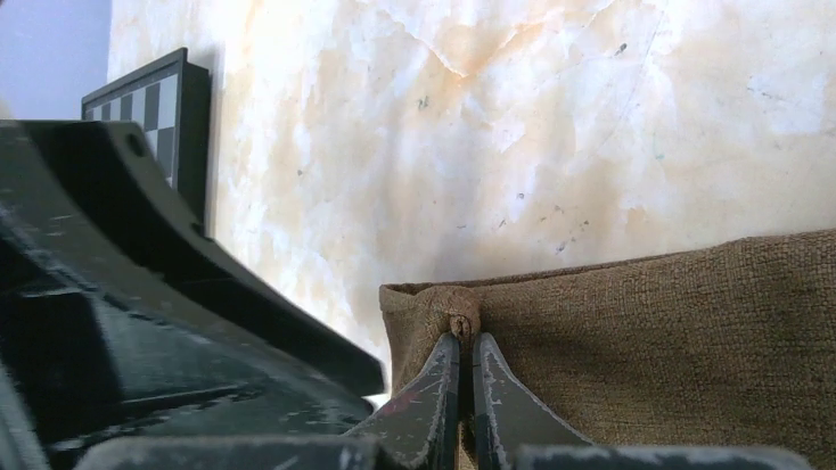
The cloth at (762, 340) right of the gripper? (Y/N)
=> Y
